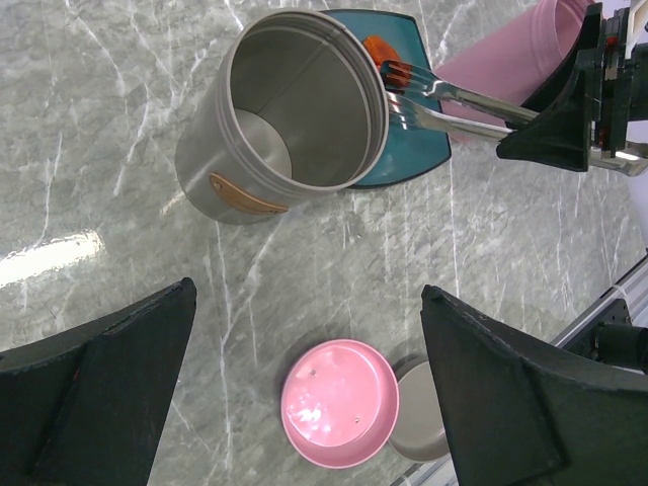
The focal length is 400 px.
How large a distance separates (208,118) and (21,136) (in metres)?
0.16

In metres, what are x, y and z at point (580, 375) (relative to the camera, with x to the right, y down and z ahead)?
(0.045, 0.022, 0.068)

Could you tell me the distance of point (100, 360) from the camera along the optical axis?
88 millimetres

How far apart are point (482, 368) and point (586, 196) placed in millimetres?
683

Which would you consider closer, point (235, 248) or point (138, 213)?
point (138, 213)

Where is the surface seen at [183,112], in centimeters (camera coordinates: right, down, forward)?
(-12.0, -11.4, 34.0)

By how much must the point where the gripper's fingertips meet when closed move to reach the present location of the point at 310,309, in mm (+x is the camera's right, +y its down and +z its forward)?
(-6, 44, 234)

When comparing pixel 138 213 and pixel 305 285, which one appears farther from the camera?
pixel 305 285

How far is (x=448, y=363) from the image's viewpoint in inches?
4.60

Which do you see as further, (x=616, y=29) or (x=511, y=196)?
(x=511, y=196)

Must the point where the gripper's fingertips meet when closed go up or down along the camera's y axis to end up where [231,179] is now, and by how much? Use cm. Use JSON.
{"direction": "up", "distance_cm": 5.8}

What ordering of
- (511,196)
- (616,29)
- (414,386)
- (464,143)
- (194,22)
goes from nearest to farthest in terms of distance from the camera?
(616,29)
(194,22)
(414,386)
(464,143)
(511,196)

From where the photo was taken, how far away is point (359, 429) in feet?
1.24

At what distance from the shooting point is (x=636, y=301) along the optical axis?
2.263 feet

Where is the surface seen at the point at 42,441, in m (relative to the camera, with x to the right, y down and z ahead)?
(-0.051, 0.035, 0.071)

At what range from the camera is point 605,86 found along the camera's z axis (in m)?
0.28

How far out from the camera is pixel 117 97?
1.037 ft

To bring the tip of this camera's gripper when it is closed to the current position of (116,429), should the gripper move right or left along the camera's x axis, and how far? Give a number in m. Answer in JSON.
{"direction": "left", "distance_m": 0.044}

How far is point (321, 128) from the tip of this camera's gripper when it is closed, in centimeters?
19.5

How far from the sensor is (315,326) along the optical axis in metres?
0.39

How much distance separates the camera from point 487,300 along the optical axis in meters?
0.51

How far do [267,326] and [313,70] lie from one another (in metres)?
0.22

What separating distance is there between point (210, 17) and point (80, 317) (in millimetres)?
280

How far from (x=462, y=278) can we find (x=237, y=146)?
1.196ft

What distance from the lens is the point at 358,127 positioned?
268 mm

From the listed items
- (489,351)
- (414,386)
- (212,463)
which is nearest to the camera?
(489,351)

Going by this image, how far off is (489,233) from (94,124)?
1.495 ft
